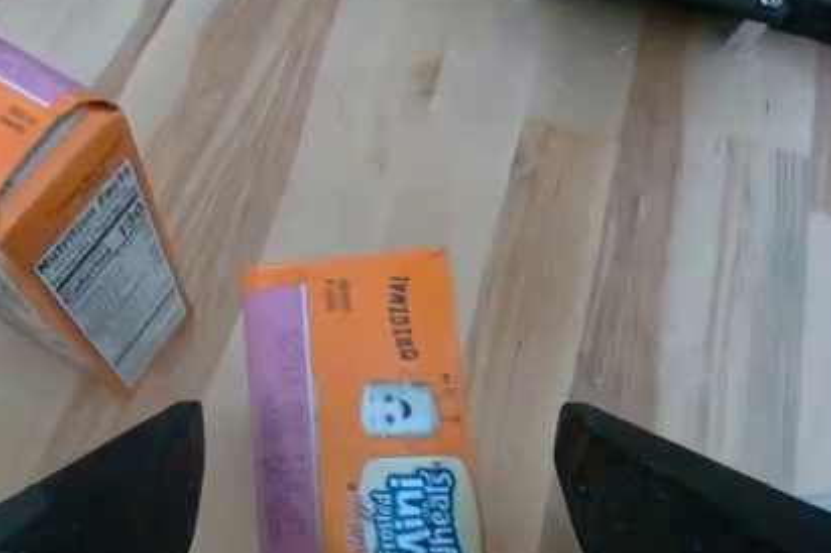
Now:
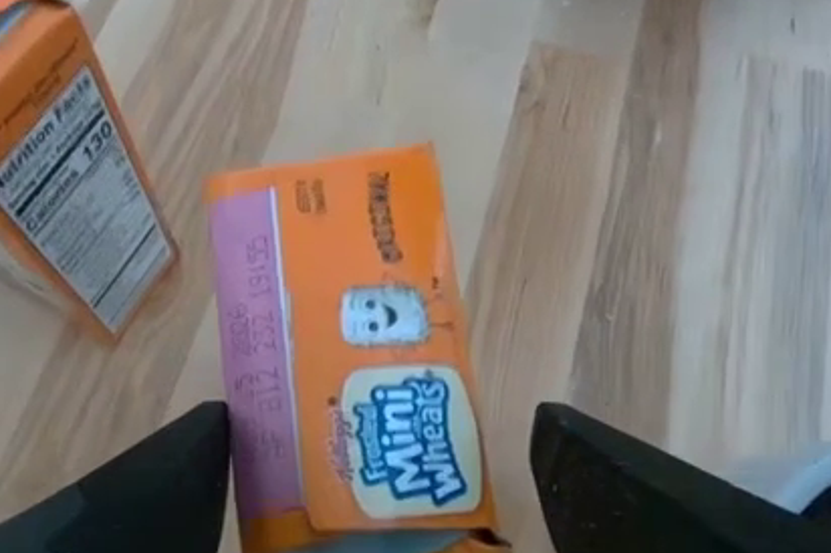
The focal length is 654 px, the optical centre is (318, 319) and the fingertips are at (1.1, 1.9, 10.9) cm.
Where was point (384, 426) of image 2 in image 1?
[396, 511]
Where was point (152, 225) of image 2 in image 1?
[171, 288]
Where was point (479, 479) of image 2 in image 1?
out of view
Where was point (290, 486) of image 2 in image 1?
out of view
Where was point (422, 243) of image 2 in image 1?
[436, 343]
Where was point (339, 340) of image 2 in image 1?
[360, 430]
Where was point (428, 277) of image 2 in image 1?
[440, 374]
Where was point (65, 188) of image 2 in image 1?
[100, 264]
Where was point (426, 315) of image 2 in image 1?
[437, 410]
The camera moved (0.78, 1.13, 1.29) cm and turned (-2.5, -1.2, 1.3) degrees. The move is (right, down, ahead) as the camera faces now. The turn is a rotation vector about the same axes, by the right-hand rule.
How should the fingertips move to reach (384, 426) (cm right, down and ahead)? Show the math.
In image 1: (396, 511)
Lens distortion: small
Without the rotation = (396, 511) rotated by (2.5, 1.2, -1.3) degrees = (413, 479)
Shift in y = 479 − 426 = 53 px
Pixels from centre = 479 − 319 = 160 px
Depth = (focal length × move down − pixels from centre × move ahead) ÷ shift = (654 × 1.13 − 160 × 1.29) ÷ 53 = (739.02 − 206.4) ÷ 53 = 532.62 ÷ 53 = 10.0 cm
Right of the camera = (x − centre x) × depth ÷ focal length = (384 − 318) × 10.0 ÷ 654 = 1.0 cm
Down from the camera = (y − centre y) × depth ÷ focal length = (426 − 319) × 10.0 ÷ 654 = 1.6 cm
From the fingertips = (right, down, depth) − fingertips = (1.0, 1.6, 10.0) − (1.1, 1.9, 10.9) = (-0.1, -0.3, -0.9) cm
Between the fingers? yes
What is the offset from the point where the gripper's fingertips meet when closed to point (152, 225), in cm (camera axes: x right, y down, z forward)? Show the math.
In image 1: (171, 288)
Lens distortion: small
Without the rotation = (171, 288) rotated by (2.5, 1.2, -1.3) degrees = (184, 263)
Shift in y = 263 − 225 = 38 px
Pixels from centre = 263 − 319 = -56 px
Depth = (focal length × move down − pixels from centre × move ahead) ÷ shift = (654 × 1.13 − (-56) × 1.29) ÷ 38 = (739.02 − (-72.24)) ÷ 38 = 811.26 ÷ 38 = 21.3 cm
Right of the camera = (x − centre x) × depth ÷ focal length = (152 − 318) × 21.3 ÷ 654 = -5.4 cm
Down from the camera = (y − centre y) × depth ÷ focal length = (225 − 319) × 21.3 ÷ 654 = -3.1 cm
From the fingertips = (right, down, depth) − fingertips = (-5.4, -3.1, 21.3) − (1.1, 1.9, 10.9) = (-6.5, -5.0, 10.4) cm
Between the fingers? no
